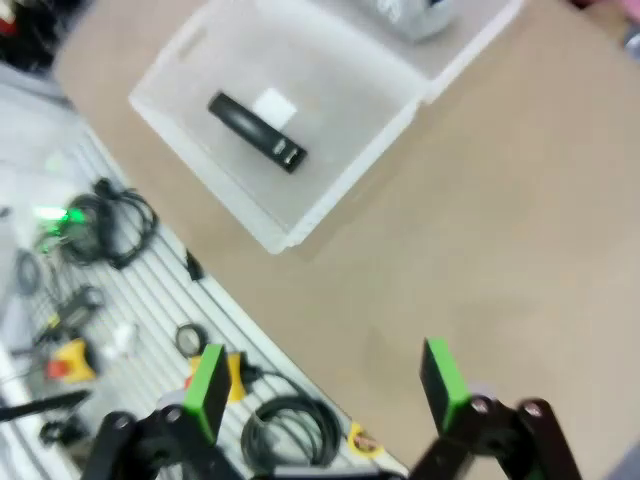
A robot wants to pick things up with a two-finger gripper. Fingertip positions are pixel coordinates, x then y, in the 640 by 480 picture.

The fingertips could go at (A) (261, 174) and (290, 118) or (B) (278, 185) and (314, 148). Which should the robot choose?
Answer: A

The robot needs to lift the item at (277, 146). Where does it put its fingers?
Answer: [[247, 153], [275, 118]]

